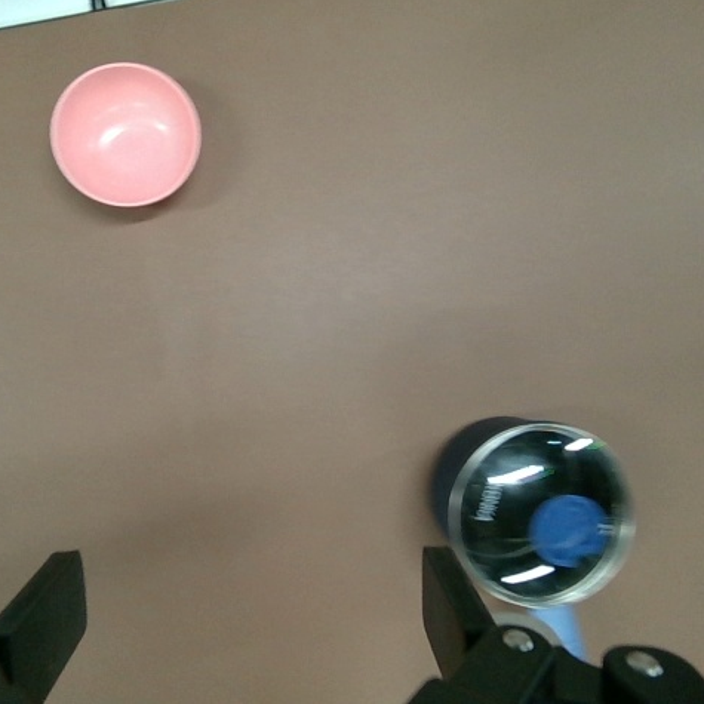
Measured across, the pink plate at pixel (126, 125) comes to 0.138 meters.
Measured from the camera, the pink plate at pixel (126, 125) is 0.559 meters away.
